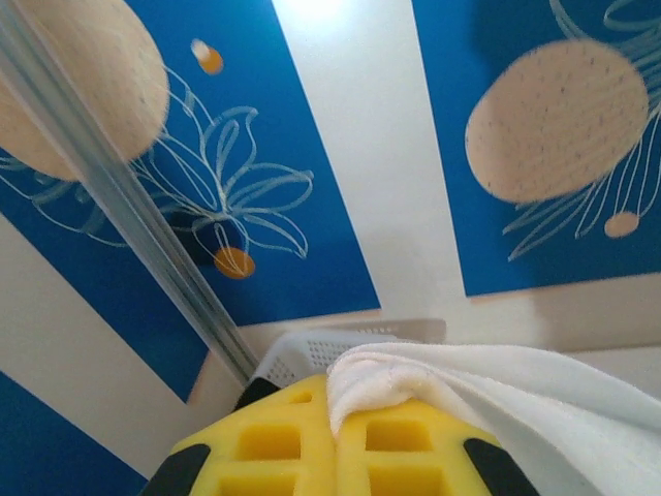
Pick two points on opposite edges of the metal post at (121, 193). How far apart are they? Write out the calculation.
Physical size ≈ 5.5 cm
Endpoints: (101, 207), (139, 181)
Apparent size = √((139 − 101)² + (207 − 181)²) = 46 px
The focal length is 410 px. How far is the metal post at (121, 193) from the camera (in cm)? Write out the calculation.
Distance = focal length × physical size / apparent size = 410 × 5.5 / 46 = 49.0 cm
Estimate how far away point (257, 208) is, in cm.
52.5
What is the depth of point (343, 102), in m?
0.426
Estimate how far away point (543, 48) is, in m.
0.370
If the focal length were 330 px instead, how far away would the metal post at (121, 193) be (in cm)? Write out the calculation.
Distance = focal length × physical size / apparent size = 330 × 5.5 / 46 = 39.5 cm
